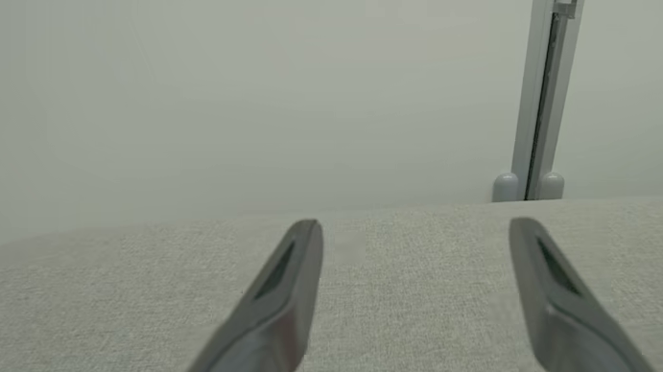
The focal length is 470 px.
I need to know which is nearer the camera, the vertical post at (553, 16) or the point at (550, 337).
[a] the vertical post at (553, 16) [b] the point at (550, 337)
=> b
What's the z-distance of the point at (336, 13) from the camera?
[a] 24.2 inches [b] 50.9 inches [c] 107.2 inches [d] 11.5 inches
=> a
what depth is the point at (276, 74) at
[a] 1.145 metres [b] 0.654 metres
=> b
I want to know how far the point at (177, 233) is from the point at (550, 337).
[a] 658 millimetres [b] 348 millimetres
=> b
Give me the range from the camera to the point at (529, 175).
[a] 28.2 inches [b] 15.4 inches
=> a
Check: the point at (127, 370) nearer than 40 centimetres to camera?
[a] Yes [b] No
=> a
